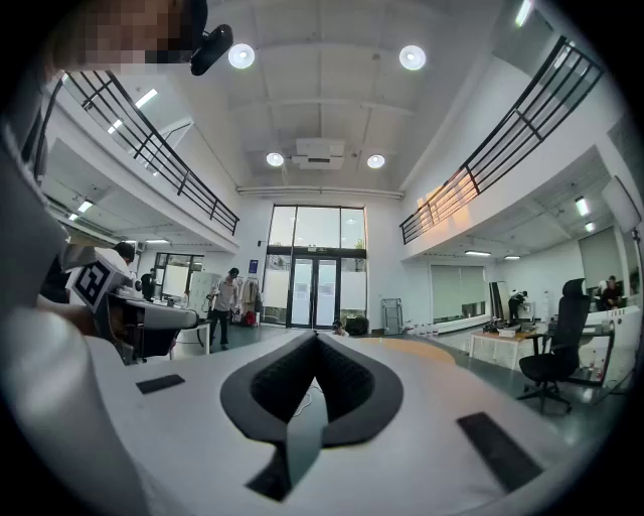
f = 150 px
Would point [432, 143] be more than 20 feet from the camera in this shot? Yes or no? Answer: no
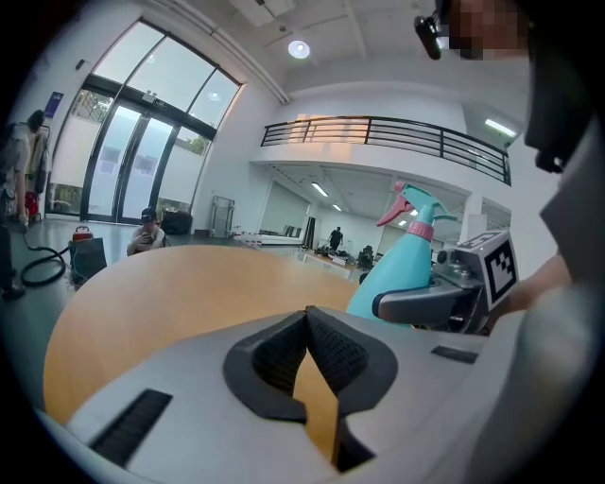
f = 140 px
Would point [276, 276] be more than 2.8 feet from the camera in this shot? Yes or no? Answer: no
